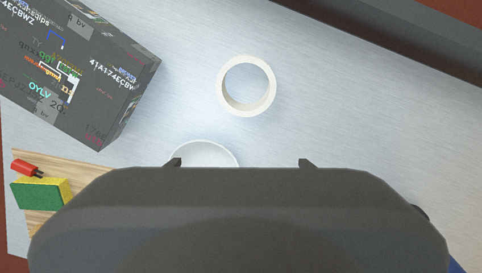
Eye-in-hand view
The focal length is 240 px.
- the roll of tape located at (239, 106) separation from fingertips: 27.2 cm.
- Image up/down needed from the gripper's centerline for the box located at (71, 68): Up.
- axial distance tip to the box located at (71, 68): 23.8 cm.
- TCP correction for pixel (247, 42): Right: 1.1 cm, up: 7.5 cm.
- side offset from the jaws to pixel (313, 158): Right: 14.3 cm.
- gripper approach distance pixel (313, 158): 29.4 cm.
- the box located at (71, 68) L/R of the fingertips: Left.
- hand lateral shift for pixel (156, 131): Left: 16.3 cm.
